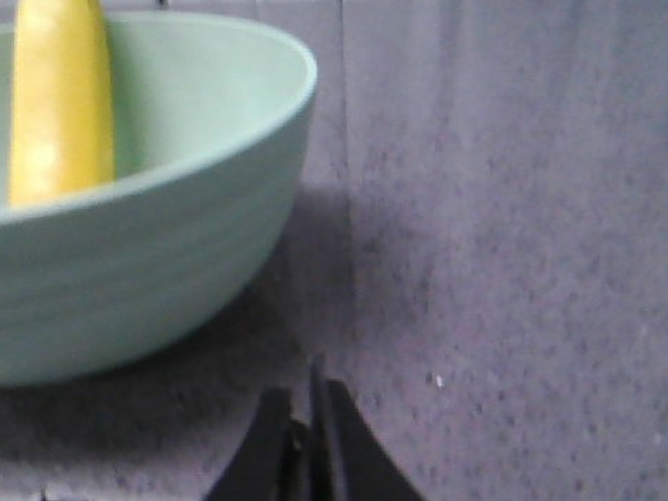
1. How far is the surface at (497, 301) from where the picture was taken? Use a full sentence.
The surface at (497, 301) lies at roughly 27.9 centimetres from the camera.
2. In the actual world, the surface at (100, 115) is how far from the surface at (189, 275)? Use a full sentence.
The segment joining the surface at (100, 115) and the surface at (189, 275) has a length of 11.3 centimetres.
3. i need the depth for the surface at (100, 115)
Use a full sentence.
The surface at (100, 115) sits 27.9 centimetres from the camera.
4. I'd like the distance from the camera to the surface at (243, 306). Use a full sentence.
Measured from the camera, the surface at (243, 306) is 28.1 centimetres away.
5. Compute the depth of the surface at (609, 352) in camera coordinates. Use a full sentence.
Along the camera's viewing axis, the surface at (609, 352) is 25.2 centimetres out.
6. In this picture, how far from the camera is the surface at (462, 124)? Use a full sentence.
From the look of it, the surface at (462, 124) is 43.1 centimetres from the camera.
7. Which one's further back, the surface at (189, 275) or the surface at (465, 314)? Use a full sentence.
Comparing the surface at (465, 314) and the surface at (189, 275), the more distant object is the surface at (465, 314).
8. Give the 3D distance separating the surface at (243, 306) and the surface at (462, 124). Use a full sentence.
Taking depth into account, the surface at (243, 306) and the surface at (462, 124) are 21.3 centimetres apart.
